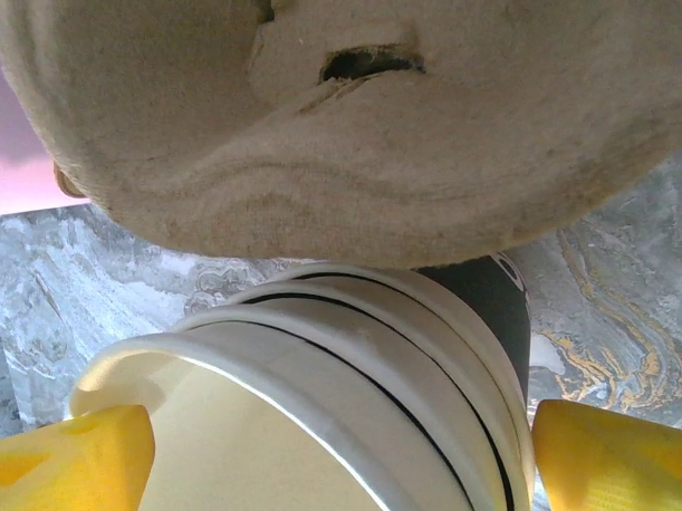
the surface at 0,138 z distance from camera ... 0.140 m.
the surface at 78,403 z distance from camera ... 0.096 m.
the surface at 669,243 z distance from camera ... 0.161 m.
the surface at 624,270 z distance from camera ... 0.170 m.
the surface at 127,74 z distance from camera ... 0.077 m.
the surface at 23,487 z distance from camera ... 0.061 m.
